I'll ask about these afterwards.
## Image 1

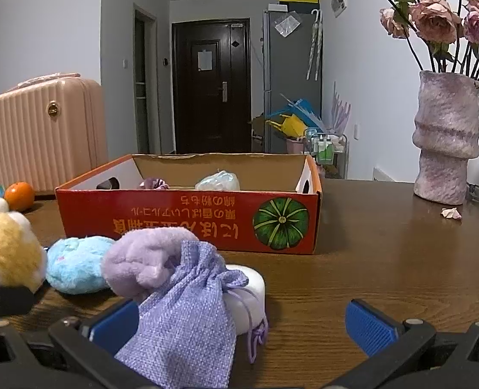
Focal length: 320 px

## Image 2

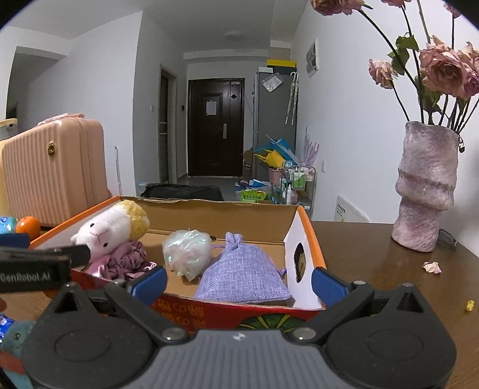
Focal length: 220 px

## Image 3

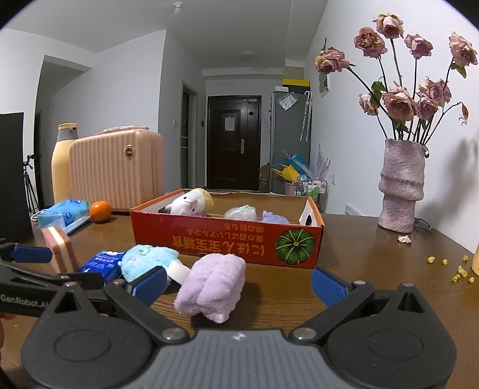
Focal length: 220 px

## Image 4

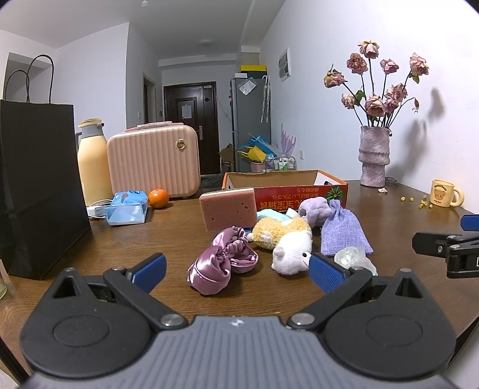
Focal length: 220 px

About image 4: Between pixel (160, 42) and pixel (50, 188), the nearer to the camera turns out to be pixel (50, 188).
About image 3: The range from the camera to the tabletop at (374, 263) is 337 mm.
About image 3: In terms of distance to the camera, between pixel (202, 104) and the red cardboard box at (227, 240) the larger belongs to pixel (202, 104).
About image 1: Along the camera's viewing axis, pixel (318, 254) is 344 mm out.
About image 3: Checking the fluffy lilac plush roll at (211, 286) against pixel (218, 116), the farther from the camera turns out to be pixel (218, 116).
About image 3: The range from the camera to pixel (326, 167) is 2050 mm.
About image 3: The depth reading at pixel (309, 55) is 2531 mm.
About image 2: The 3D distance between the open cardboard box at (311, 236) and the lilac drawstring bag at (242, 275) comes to 86 mm.
